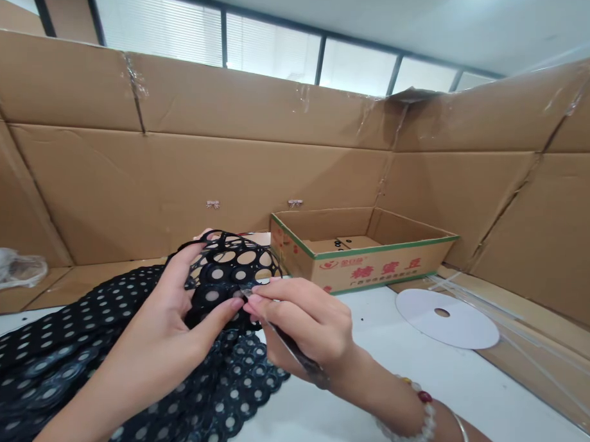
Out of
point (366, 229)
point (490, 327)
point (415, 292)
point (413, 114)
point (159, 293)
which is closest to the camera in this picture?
point (159, 293)

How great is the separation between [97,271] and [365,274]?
0.68 metres

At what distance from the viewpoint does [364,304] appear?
19.25 inches

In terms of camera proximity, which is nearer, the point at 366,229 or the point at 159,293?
the point at 159,293

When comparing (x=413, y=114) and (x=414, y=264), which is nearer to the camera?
(x=414, y=264)

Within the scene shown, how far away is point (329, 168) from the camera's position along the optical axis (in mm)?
639

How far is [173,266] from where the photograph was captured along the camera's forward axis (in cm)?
15.1

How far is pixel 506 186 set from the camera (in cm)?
46.5

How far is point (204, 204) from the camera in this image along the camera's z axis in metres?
0.54

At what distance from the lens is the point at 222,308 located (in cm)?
16.4

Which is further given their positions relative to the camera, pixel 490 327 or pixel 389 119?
pixel 389 119

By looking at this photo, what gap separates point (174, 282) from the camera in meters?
0.14

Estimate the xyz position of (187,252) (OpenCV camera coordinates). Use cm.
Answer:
(-8.6, 3.4, 15.9)

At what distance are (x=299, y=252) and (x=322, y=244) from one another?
28.2cm

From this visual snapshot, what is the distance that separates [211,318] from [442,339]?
467mm

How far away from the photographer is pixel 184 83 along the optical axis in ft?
1.31

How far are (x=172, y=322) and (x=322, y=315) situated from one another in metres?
0.10

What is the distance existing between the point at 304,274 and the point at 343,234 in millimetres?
371

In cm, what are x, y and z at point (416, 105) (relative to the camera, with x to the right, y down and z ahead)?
(34.3, -43.8, 60.4)

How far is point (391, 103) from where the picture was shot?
593 mm

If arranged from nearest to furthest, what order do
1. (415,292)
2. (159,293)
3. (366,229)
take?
(159,293)
(415,292)
(366,229)

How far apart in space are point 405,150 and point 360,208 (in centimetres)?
27.1

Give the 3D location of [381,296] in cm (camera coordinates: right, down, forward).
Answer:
(20.7, 24.4, 52.0)
